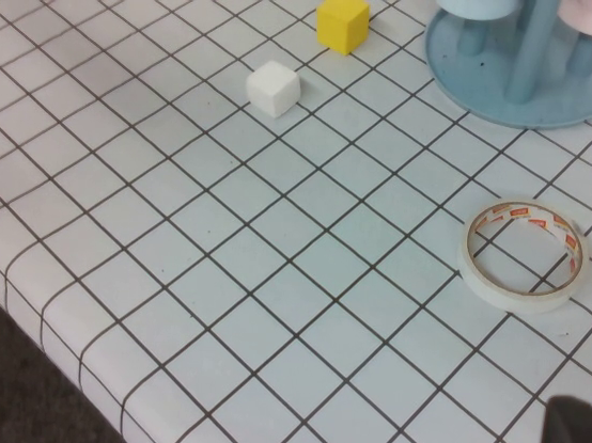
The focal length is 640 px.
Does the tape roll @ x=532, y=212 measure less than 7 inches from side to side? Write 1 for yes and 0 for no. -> 1
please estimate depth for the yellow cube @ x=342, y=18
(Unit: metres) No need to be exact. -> Around 0.59 metres.
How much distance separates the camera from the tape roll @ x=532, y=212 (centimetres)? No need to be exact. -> About 51 centimetres.
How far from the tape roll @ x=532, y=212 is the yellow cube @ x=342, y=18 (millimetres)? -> It comes to 247 millimetres.
